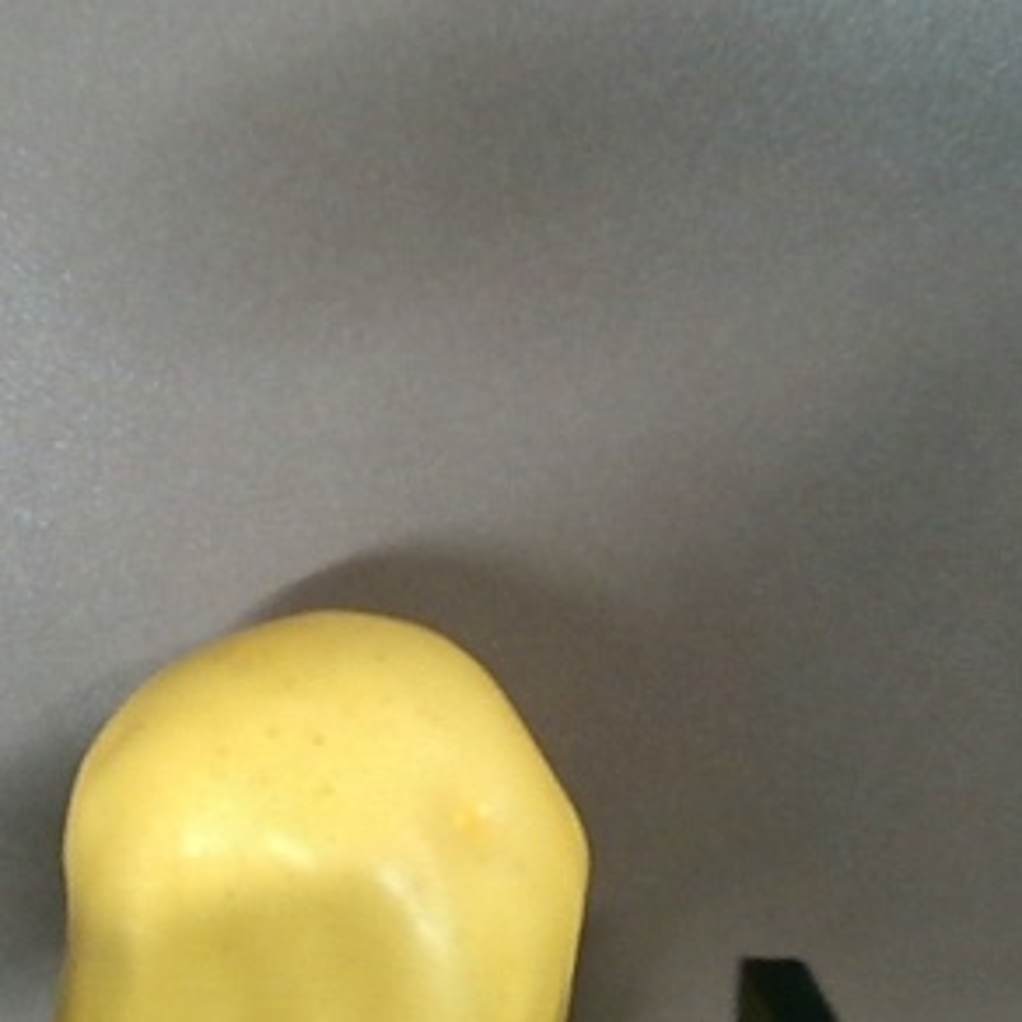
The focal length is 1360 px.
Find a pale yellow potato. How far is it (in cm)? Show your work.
Location: (323, 845)
Edge pixels: (65, 975), (564, 1013)
Size in the image = √((564 - 65)² + (1013 - 975)²) = 500 px
True size ≈ 5.1 cm
Depth = focal length × true size / size in the image = 1360 × 5.1 / 500 = 13.9 cm
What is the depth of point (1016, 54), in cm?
15.5
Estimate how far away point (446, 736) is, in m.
0.137
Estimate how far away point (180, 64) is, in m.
0.155
